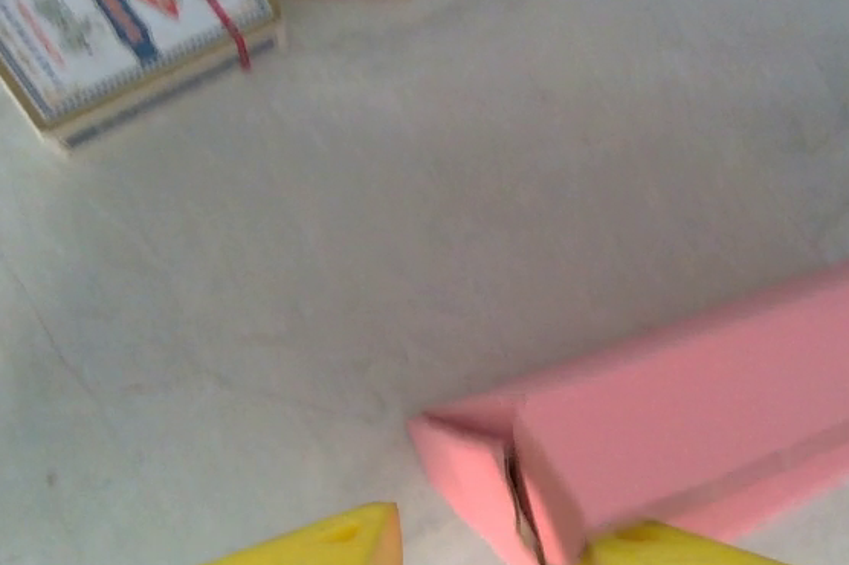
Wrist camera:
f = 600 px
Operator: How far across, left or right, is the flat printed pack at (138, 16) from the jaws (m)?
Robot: Left: 0.114 meters
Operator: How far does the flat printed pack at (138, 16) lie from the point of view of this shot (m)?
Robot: 0.197 meters
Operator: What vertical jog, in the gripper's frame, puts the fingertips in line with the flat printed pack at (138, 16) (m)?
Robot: Up: 0.073 meters
